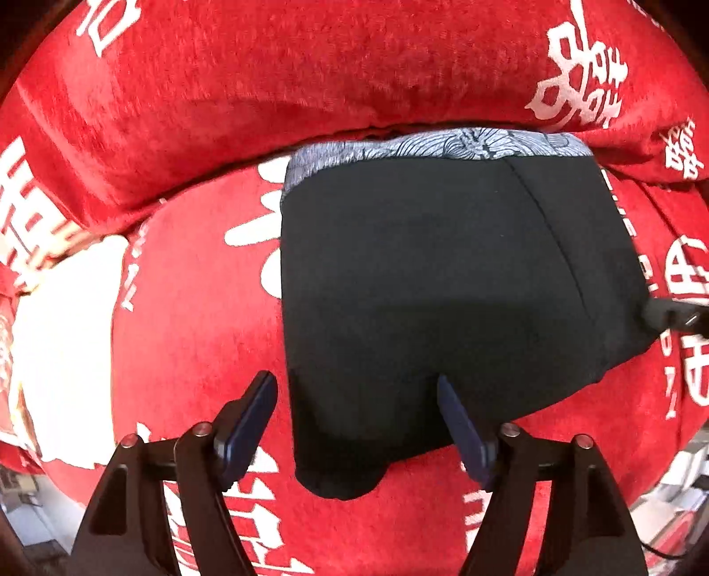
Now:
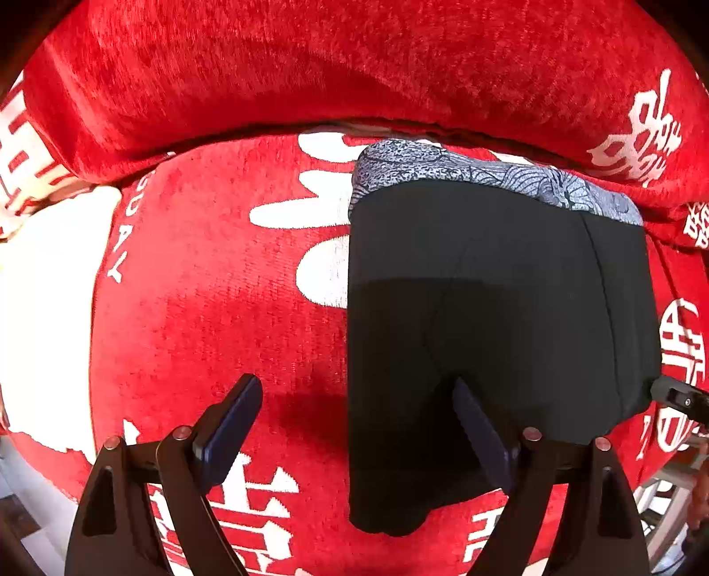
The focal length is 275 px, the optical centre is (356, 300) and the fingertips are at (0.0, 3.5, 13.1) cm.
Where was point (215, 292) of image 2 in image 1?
[202, 307]
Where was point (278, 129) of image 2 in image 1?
[242, 164]
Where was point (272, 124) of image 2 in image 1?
[235, 161]
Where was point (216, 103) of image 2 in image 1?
[185, 153]
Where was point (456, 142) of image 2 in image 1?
[395, 137]
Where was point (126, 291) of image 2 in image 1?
[137, 317]
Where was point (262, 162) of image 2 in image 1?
[231, 194]
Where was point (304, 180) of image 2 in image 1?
[264, 201]
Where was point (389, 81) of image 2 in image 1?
[309, 102]
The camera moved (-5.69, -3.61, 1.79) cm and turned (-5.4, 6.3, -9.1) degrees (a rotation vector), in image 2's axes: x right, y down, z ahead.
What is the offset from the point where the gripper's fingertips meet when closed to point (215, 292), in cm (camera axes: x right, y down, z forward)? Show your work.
Same point in image 1: (202, 307)
Lens distortion: too large to triangulate
Depth by eye ≈ 19.4 cm
Right of the camera ≈ -11.0 cm
Down from the camera ≈ -0.6 cm
From the fingertips = (right, down, depth) − fingertips = (-11.0, -0.6, 19.4) − (0.0, 3.5, 13.1) = (-11.0, -4.1, 6.3) cm
Between the fingers? no
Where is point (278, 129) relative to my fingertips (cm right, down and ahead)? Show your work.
Same point in image 1: (242, 164)
Lens distortion: too large to triangulate
Depth by eye ≈ 22.3 cm
Right of the camera ≈ -7.6 cm
Down from the camera ≈ -16.8 cm
From the fingertips = (right, down, depth) − fingertips = (-7.6, -16.8, 22.3) − (0.0, 3.5, 13.1) = (-7.6, -20.3, 9.2) cm
Between the fingers? no
